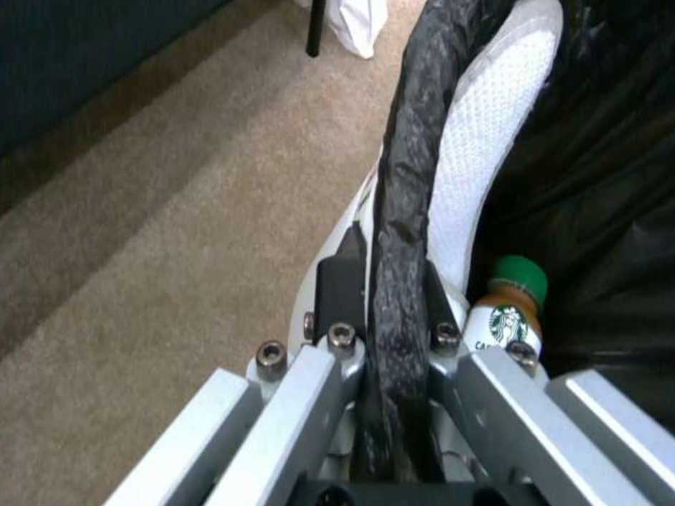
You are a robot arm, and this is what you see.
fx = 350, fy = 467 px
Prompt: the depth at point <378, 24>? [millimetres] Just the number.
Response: 644

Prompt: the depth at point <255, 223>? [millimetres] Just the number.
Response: 507

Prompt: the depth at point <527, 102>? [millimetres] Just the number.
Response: 149

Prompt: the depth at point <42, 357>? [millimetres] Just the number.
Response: 379

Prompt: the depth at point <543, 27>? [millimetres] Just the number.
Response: 140

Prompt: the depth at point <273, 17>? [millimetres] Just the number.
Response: 692

